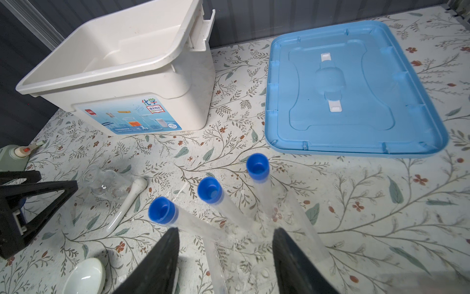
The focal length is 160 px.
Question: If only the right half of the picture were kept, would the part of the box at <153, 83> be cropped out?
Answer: yes

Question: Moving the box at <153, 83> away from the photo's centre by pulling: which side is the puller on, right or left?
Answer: left

